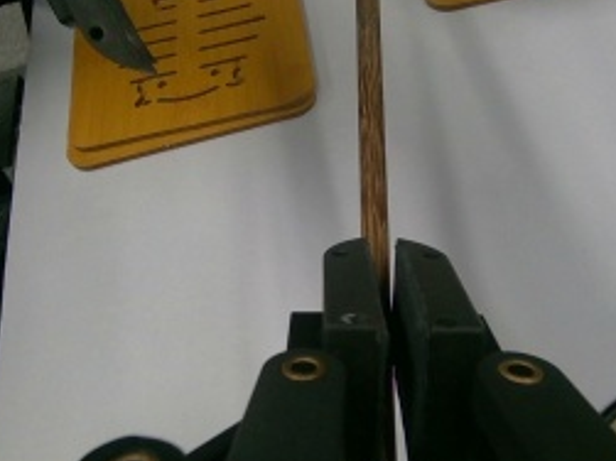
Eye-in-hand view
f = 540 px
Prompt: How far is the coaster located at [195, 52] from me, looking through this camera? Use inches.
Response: Approximately 12.5 inches.

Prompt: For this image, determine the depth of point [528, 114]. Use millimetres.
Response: Approximately 264 millimetres.

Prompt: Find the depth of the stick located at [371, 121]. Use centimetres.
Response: Approximately 12.4 centimetres.

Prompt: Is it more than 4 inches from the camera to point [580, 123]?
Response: Yes.

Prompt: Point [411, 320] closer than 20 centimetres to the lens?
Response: Yes.

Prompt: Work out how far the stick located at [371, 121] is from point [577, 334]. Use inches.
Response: Approximately 5.5 inches.

